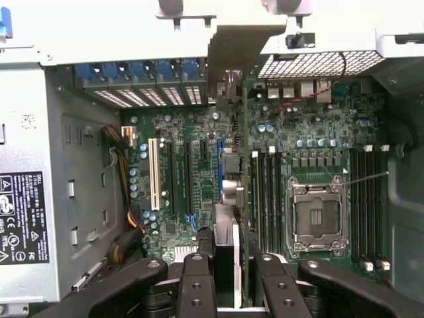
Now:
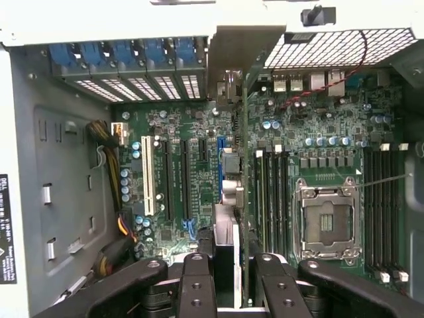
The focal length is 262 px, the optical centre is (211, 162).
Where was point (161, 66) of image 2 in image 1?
[169, 79]
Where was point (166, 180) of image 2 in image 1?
[171, 178]
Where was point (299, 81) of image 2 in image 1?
[290, 88]
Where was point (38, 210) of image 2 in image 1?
[65, 202]
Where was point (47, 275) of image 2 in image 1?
[71, 258]
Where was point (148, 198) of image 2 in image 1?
[154, 194]
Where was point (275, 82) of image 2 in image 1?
[269, 90]
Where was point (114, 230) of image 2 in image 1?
[123, 223]
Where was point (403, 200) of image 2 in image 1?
[386, 196]
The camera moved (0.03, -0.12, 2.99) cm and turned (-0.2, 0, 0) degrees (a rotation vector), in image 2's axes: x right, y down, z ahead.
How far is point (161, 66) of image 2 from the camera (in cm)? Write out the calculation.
Same point in image 1: (169, 79)
Lens distortion: small
Corrected for the turn = (169, 79) rotated by (0.2, 0, 0) degrees = (169, 78)
Shift in y = 78 − 66 = 12 px
Pixels from centre = 78 − 162 = -84 px
Depth = (focal length × move down − pixels from centre × move ahead) ÷ shift = (262 × (-0.12) − (-84) × 2.99) ÷ 12 = (-31.44 − (-251.16)) ÷ 12 = 219.72 ÷ 12 = 18.3 cm
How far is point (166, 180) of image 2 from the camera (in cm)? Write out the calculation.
Same point in image 1: (171, 178)
Lens distortion: small
Corrected for the turn = (171, 178) rotated by (0.2, 0, 0) degrees = (171, 177)
Shift in x = 171 − 166 = 5 px, too small to triangulate
Depth by eye ≈ 28.7 cm
